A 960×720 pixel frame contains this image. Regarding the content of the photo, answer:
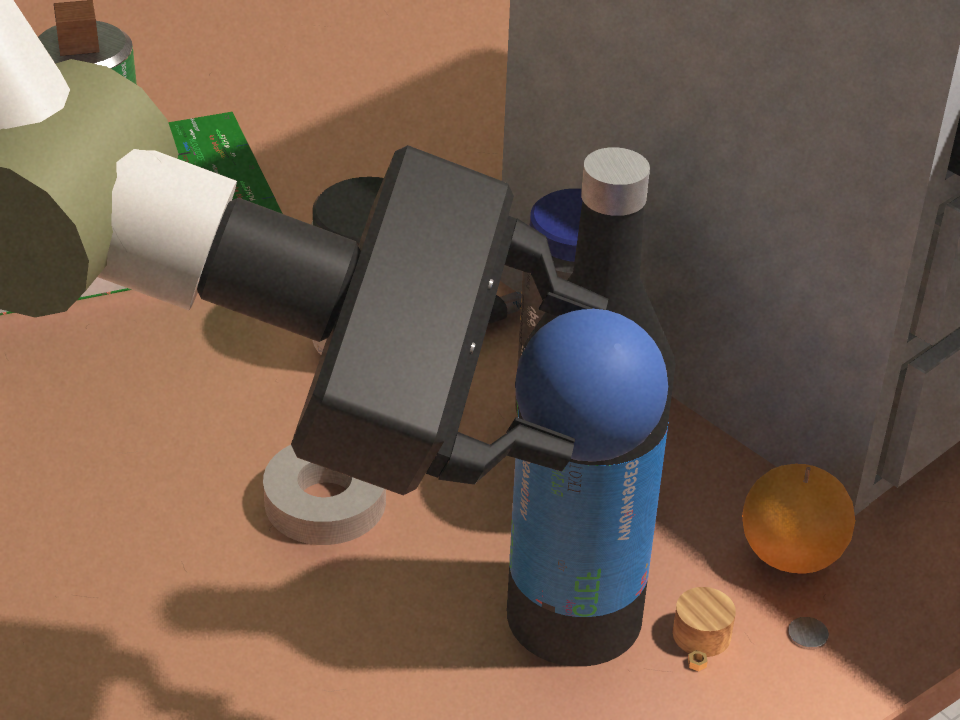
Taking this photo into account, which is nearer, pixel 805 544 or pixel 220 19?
pixel 805 544

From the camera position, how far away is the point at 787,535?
102.0cm

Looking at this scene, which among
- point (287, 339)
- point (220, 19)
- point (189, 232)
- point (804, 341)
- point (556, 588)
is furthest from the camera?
point (220, 19)

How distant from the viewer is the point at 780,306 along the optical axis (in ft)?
3.47

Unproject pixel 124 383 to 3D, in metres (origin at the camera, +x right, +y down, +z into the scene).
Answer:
(-0.225, 0.015, 1.164)

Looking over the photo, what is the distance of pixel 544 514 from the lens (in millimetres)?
934

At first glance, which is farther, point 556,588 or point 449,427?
point 556,588

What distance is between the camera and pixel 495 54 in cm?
148.6

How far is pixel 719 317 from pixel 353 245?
0.39 meters

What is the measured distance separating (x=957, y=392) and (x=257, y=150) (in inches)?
22.10

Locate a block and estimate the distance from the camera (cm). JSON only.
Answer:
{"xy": [76, 27], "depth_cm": 117.5}

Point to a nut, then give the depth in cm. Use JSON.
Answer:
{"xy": [697, 656], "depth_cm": 100.2}

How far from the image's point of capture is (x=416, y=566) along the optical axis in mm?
1050

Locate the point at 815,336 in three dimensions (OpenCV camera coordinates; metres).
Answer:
(0.191, -0.013, 1.048)

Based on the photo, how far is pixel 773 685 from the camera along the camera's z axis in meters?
0.99

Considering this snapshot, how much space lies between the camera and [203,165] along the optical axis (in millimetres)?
1311

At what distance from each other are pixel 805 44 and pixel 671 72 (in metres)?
0.10

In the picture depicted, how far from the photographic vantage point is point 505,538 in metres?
1.07

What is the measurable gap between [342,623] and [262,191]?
38.7cm
